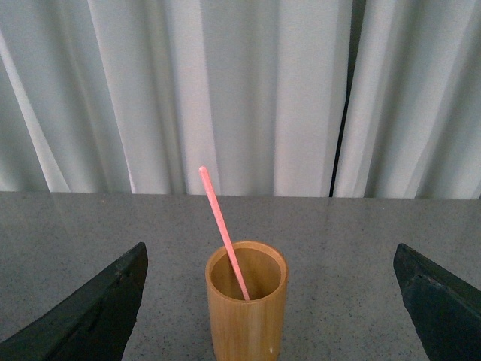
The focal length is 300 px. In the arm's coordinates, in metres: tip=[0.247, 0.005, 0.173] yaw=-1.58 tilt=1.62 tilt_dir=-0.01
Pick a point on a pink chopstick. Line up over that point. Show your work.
Pink chopstick: pixel (204, 173)
Spot straight below the gripper: below the picture
Error right in the picture ≈ -0.048 m
Error up in the picture ≈ 0.193 m
Picture right, in the arm's axes = (cos(yaw), sin(yaw)) = (cos(-1.58), sin(-1.58)) = (-0.009, -1.000)
Picture up, in the arm's axes = (-sin(yaw), cos(yaw)) = (1.000, -0.009)
Move = error right * picture right + error up * picture up = -0.048 * (-0.009, -1.000) + 0.193 * (1.000, -0.009) = (0.193, 0.046) m
Target = tip + move = (0.247, 0.005) + (0.193, 0.046) = (0.440, 0.051) m
Length of the move = sqrt(0.193^2 + 0.046^2) = 0.198 m
Lined up already (within 0.02 m)? 0.198 >= 0.02, so no
